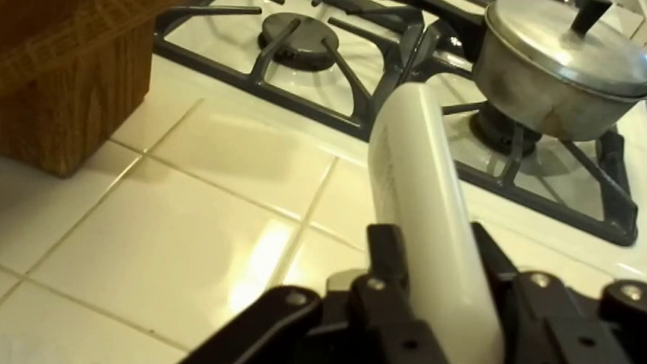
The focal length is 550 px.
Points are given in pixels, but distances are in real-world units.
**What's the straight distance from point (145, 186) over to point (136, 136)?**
Approximately 4.9 centimetres.

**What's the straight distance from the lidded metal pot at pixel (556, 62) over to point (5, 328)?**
Approximately 42.5 centimetres.

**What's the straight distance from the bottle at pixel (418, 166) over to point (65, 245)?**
Approximately 21.5 centimetres.

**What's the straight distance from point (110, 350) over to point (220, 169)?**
Approximately 14.7 centimetres.

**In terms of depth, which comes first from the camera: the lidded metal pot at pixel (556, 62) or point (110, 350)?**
Point (110, 350).

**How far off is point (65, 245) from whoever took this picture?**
Approximately 29.6 centimetres.

